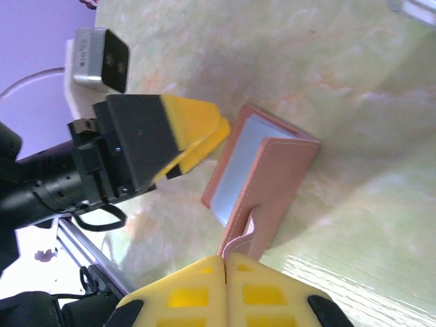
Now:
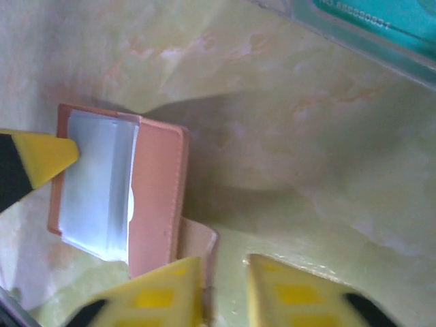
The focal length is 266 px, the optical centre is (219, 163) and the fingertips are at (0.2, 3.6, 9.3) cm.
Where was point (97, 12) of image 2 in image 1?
[280, 41]
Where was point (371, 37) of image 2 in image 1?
out of view
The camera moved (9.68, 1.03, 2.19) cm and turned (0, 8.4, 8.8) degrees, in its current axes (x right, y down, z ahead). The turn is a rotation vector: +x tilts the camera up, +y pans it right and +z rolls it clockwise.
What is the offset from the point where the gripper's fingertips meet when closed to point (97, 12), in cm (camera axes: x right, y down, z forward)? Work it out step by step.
Match in image 1: (280, 41)
Lens distortion: small
Without the rotation = (280, 41) rotated by (0, -8.4, -8.8) degrees = (221, 38)
Disparity in x = 221 - 97 = 124 px
Pixels from centre = 221 - 219 = 2 px
Depth = (focal length × move right - pixels from centre × move ahead) / disparity = (266 × 9.68 - 2 × 2.19) / 124 = (2574.88 - 4.38) / 124 = 2570.5 / 124 = 20.7 cm
Right of the camera ≈ -9.6 cm
Down from the camera ≈ -11.9 cm
Offset = (right, down, depth) - fingertips = (-9.6, -11.9, 20.7) - (0.2, 3.6, 9.3) = (-9.8, -15.5, 11.4) cm
Between the fingers? no
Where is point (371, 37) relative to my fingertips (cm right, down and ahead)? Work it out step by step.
Match in image 1: out of view, so can't triangulate
Estimated depth ≈ 9.1 cm
Right of the camera = (x - centre x) × depth / focal length = (371 - 219) × 9.1 / 266 = 5.2 cm
Down from the camera = (y - centre y) × depth / focal length = (37 - 163) × 9.1 / 266 = -4.3 cm
Offset = (right, down, depth) - fingertips = (5.2, -4.3, 9.1) - (0.2, 3.6, 9.3) = (5.0, -7.9, -0.2) cm
Between the fingers? no
